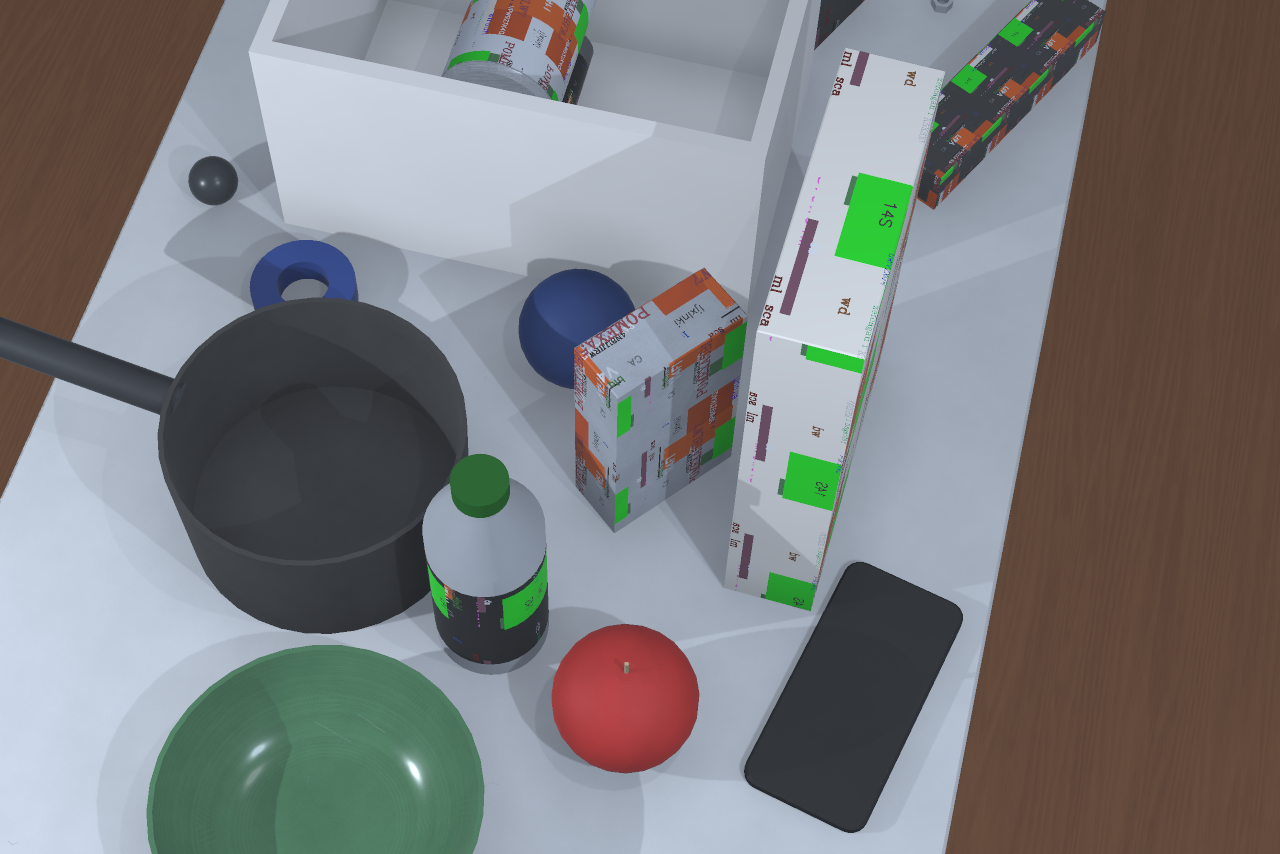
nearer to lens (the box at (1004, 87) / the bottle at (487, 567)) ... The bottle.
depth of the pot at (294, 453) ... 1.29 m.
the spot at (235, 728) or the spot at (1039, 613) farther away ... The spot at (1039, 613).
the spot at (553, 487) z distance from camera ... 1.29 m.
